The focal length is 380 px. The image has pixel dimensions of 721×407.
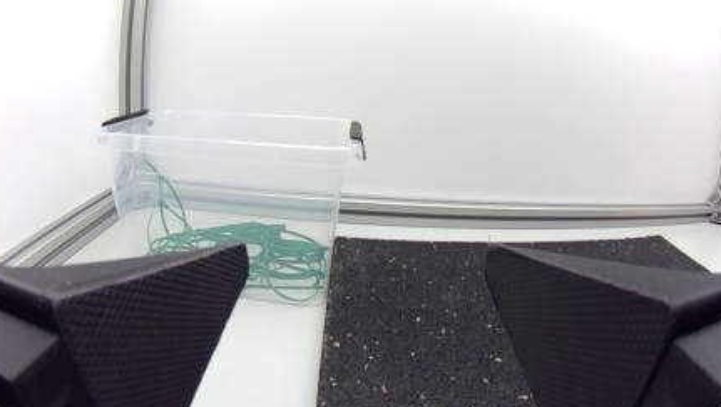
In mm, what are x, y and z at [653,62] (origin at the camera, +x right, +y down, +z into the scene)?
(604, -264, 567)

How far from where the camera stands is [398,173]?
0.640m

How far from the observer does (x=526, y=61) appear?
0.573m

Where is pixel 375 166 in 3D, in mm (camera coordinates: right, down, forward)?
(25, -62, 636)

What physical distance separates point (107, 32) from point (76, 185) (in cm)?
24.7

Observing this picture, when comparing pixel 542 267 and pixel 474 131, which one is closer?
pixel 542 267

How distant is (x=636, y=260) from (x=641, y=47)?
1.392ft

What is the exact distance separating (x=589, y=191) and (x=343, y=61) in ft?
1.760

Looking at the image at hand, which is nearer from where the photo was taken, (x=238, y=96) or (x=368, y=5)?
(x=368, y=5)

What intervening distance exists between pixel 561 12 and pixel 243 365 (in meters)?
0.699

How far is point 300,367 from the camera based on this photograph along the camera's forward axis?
1.009ft

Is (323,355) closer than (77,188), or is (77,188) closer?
(323,355)

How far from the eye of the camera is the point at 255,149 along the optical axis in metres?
0.313

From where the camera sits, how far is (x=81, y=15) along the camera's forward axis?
38.7cm

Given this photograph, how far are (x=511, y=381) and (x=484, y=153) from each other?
432 mm

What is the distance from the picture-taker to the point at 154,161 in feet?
1.058

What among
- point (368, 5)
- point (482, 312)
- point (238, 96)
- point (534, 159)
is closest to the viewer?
point (482, 312)

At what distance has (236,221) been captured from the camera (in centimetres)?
35.5

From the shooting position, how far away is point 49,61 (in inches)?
13.67

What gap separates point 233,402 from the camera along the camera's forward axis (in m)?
0.258

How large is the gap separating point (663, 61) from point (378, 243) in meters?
0.695

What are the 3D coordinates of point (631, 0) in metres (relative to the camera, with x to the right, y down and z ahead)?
(0.537, -0.376, 0.523)

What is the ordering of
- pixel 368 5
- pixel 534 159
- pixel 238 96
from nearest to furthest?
pixel 368 5
pixel 238 96
pixel 534 159
